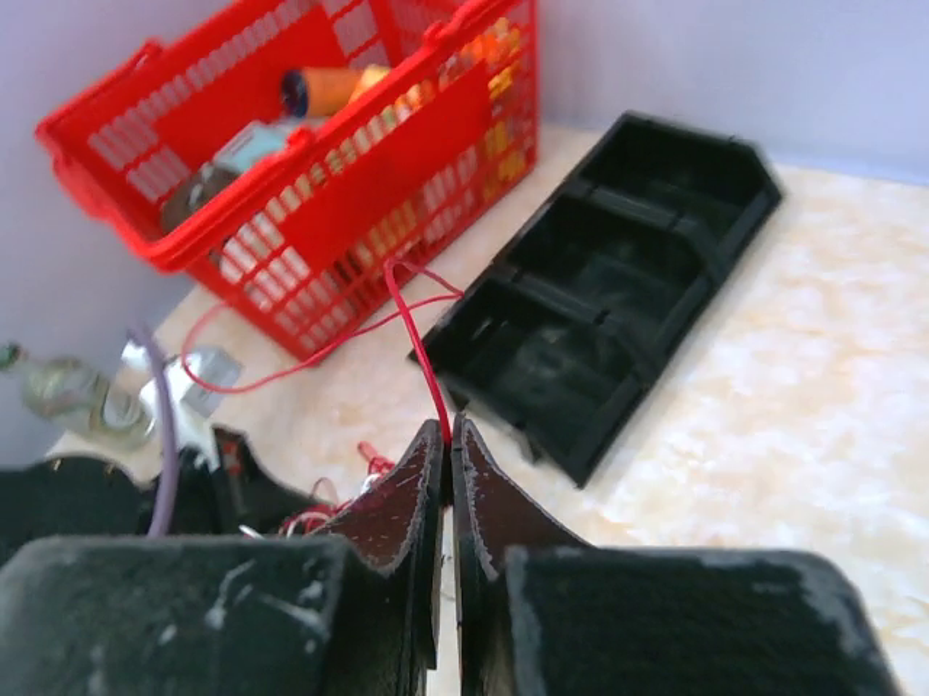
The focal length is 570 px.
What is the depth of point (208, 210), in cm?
40.9
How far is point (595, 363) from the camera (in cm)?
52.2
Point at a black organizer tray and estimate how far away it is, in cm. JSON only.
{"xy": [559, 340], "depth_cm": 53.9}
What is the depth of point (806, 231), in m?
0.563
